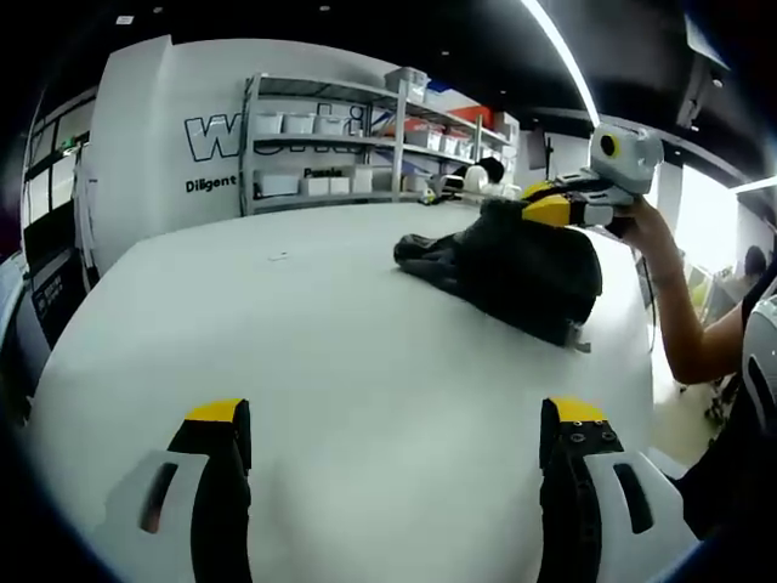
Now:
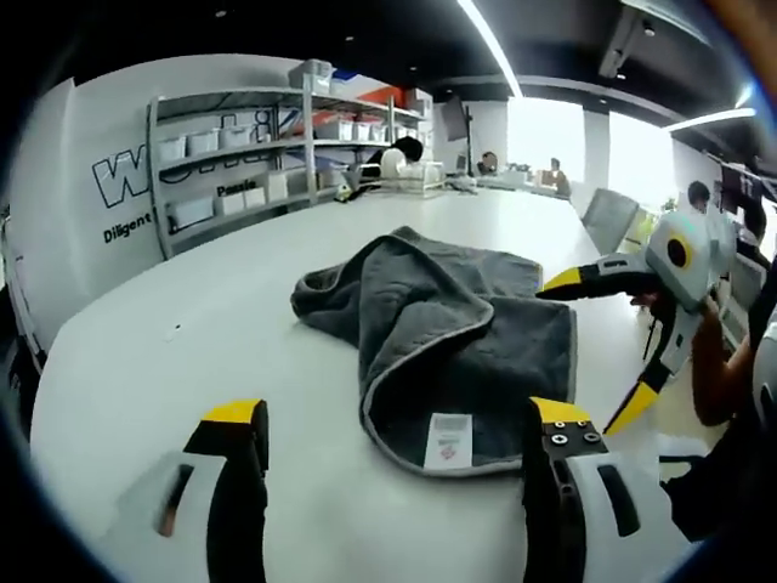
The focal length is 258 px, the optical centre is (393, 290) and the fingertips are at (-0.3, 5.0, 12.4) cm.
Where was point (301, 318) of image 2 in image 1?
[399, 264]
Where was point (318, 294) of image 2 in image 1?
[419, 247]
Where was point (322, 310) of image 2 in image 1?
[418, 259]
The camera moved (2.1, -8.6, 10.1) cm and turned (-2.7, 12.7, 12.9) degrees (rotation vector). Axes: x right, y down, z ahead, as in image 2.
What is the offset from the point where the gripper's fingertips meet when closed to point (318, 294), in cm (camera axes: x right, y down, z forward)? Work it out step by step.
In image 1: (419, 247)
Lens distortion: small
With the camera's turn undone = (419, 247) rotated by (2.7, -12.7, -12.9) degrees = (350, 236)
Disparity in y = 236 - 294 = -58 px
Pixels from centre = 236 - 290 = -54 px
Depth = (focal length * move down - pixels from centre * move ahead) / disparity = (258 * (-8.6) - (-54) * 10.1) / (-58) = (-2218.8 - (-545.4)) / (-58) = -1673.4 / (-58) = 28.9 cm
Right of the camera: about -8.7 cm
Down from the camera: about 0.5 cm
From the fingertips = (right, down, depth) - fingertips = (-8.7, 0.5, 28.9) - (-0.3, 5.0, 12.4) = (-8.4, -4.5, 16.5) cm
Between the fingers? no
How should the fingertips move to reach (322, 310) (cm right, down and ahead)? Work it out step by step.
In image 1: (418, 259)
Lens distortion: small
With the camera's turn undone = (418, 259) rotated by (2.7, -12.7, -12.9) degrees = (352, 248)
Disparity in y = 248 - 310 = -62 px
Pixels from centre = 248 - 290 = -42 px
Depth = (focal length * move down - pixels from centre * move ahead) / disparity = (258 * (-8.6) - (-42) * 10.1) / (-62) = (-2218.8 - (-424.2)) / (-62) = -1794.6 / (-62) = 28.9 cm
Right of the camera: about -8.2 cm
Down from the camera: about 2.3 cm
From the fingertips = (right, down, depth) - fingertips = (-8.2, 2.3, 28.9) - (-0.3, 5.0, 12.4) = (-7.9, -2.7, 16.5) cm
Between the fingers? no
